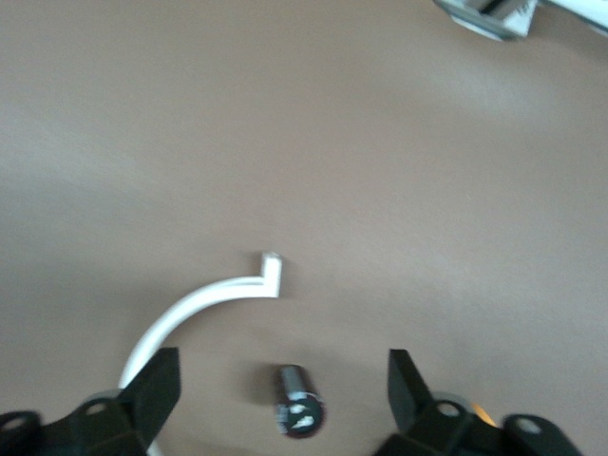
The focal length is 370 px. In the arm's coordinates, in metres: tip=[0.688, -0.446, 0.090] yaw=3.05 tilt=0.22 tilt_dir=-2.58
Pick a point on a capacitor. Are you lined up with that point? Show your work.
Capacitor: at (300, 406)
Spot straight below the gripper: (268, 327)
Error right in the image ~ 0.015 m
Error up in the image ~ -0.036 m
Image right, in the arm's axes = (cos(yaw), sin(yaw)) = (cos(3.05), sin(3.05)) = (-0.996, 0.091)
Image up, in the arm's axes = (-sin(yaw), cos(yaw)) = (-0.091, -0.996)
Move = error right * image right + error up * image up = 0.015 * (-0.996, 0.091) + (-0.036) * (-0.091, -0.996) = (-0.012, 0.037) m
Target = tip + move = (0.688, -0.446) + (-0.012, 0.037) = (0.676, -0.409) m
Distance to move = sqrt((-0.012)**2 + 0.037**2) = 0.039 m
Lined up (within 0.02 m)? 0.039 >= 0.02, so no
